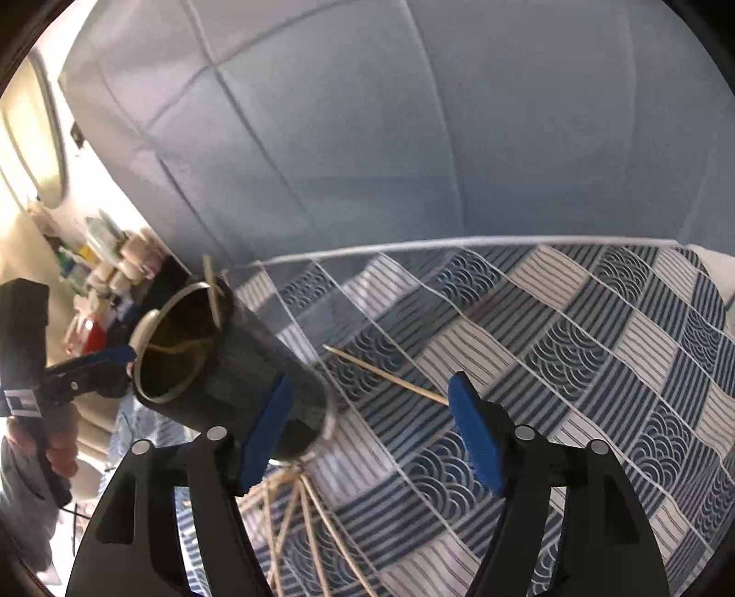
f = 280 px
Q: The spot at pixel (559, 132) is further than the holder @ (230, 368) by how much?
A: about 0.037 m
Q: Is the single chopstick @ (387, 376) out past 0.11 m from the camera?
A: yes
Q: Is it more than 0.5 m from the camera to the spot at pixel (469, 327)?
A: no
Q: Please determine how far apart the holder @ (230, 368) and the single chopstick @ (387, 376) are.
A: about 0.161 m
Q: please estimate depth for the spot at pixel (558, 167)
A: about 0.222 m
